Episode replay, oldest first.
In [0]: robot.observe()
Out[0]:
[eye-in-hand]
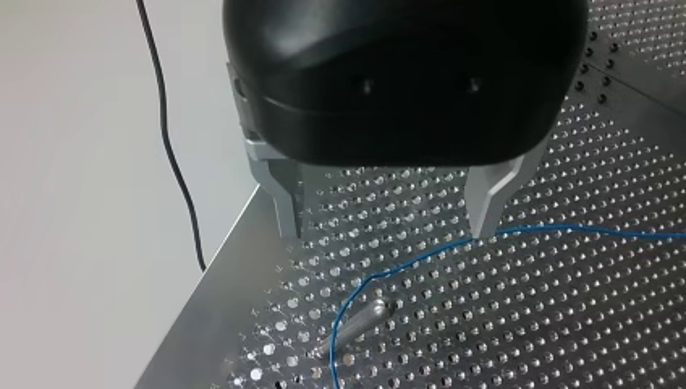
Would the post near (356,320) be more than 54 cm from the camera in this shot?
no
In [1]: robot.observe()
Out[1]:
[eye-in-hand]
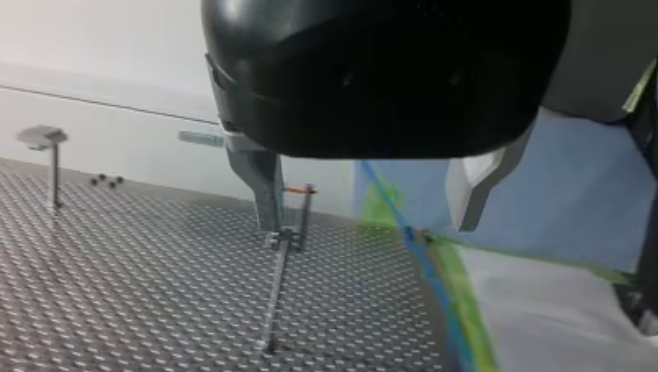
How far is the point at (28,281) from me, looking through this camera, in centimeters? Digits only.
51.4
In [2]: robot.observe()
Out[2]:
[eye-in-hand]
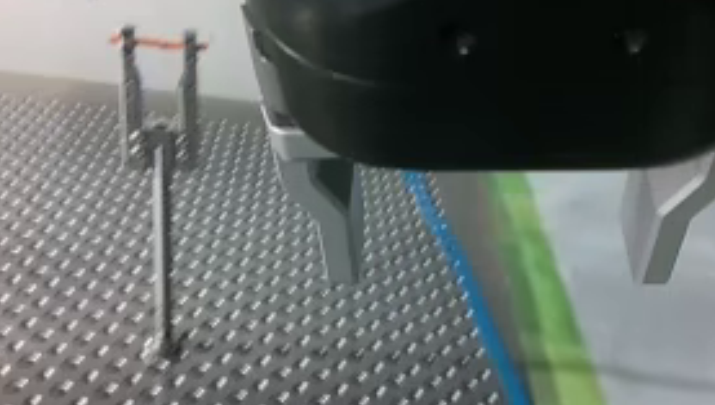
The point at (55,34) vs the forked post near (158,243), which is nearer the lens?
forked post near (158,243)
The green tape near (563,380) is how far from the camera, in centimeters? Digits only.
42.9
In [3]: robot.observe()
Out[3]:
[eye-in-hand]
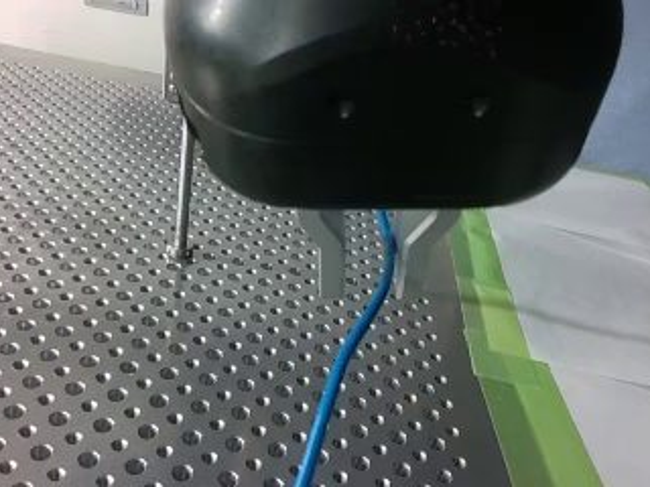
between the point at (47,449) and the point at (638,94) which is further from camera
point at (638,94)
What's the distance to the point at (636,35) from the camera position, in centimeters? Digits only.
104.7
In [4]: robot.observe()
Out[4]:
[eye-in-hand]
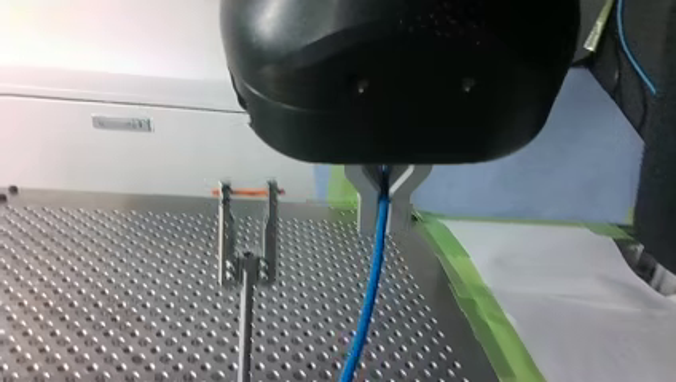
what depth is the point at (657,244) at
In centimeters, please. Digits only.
68.1
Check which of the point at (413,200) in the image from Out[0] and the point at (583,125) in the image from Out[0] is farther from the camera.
point at (583,125) in the image from Out[0]
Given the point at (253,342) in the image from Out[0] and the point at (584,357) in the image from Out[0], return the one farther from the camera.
point at (584,357) in the image from Out[0]
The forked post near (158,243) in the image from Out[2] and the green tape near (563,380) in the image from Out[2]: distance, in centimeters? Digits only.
22.9
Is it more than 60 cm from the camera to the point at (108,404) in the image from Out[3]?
no
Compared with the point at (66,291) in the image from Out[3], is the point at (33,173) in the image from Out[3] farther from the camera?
yes
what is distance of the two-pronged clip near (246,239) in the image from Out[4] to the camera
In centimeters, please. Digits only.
57.1
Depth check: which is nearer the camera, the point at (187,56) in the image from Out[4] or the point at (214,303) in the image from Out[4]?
point at (214,303) in the image from Out[4]
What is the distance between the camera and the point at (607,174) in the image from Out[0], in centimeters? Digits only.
53.3
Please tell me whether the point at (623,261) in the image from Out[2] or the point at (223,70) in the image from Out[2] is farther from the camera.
point at (223,70) in the image from Out[2]
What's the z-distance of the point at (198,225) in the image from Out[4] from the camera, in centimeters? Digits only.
59.3
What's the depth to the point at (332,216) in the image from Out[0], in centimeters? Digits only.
43.4
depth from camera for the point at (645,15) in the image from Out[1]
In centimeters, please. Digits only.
114.0
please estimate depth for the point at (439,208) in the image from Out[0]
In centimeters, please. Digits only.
46.4
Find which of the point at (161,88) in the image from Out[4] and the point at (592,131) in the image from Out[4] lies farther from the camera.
point at (161,88) in the image from Out[4]
